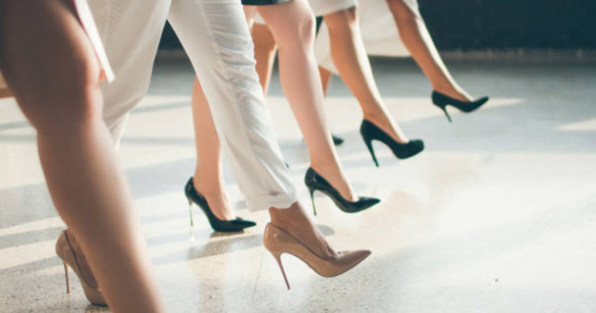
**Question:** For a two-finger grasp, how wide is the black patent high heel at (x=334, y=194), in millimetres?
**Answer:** 83 mm, roughly.

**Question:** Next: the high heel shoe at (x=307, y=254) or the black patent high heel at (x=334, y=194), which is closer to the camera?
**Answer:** It looks like the high heel shoe is nearer.

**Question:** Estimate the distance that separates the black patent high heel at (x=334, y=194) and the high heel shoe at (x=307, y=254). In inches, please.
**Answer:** They're about 18.0 in apart.

